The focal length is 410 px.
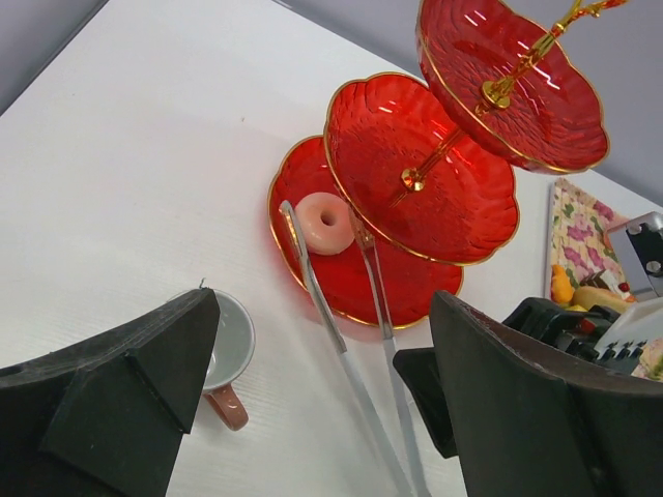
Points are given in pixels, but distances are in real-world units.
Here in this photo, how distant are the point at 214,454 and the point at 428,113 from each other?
34.3cm

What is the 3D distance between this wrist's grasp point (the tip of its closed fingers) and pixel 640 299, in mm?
153

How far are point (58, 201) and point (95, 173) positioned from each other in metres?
0.042

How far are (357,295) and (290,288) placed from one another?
69 millimetres

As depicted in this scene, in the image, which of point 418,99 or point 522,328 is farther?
point 418,99

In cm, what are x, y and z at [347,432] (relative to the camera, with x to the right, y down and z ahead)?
(1.1, 16.3, 36.5)

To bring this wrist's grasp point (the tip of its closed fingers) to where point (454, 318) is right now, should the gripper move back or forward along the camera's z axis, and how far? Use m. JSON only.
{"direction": "back", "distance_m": 0.030}

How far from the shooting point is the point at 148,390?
0.095 m

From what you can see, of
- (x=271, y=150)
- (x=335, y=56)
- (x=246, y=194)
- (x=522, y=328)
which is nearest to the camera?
(x=522, y=328)

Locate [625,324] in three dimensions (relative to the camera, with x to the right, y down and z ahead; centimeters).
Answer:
(13.8, 3.4, 19.1)

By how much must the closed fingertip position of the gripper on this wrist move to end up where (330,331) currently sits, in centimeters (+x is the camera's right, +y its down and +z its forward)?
(0.0, 6.1, 24.6)

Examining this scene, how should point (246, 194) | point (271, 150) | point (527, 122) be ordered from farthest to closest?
point (271, 150) > point (246, 194) > point (527, 122)

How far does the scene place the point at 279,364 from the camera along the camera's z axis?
0.368 m

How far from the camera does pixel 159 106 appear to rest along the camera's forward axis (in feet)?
1.421

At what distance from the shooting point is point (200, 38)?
1.631 ft

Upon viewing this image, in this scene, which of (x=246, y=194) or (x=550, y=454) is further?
(x=246, y=194)

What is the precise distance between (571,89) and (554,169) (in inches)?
4.05

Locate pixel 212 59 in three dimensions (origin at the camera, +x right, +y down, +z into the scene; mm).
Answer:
(-150, -235, 491)

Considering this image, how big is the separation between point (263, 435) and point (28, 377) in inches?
11.86

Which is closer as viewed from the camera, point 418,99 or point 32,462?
point 32,462

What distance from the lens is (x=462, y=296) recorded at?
1.595 ft

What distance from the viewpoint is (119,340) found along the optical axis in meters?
0.092

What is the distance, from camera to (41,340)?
0.305m

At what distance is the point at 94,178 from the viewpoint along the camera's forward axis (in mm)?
373

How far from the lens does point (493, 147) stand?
0.229 m

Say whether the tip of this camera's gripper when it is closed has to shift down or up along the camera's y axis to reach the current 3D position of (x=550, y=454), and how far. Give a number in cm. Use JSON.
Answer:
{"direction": "down", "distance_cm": 1.7}

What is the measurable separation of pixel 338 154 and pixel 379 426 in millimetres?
251
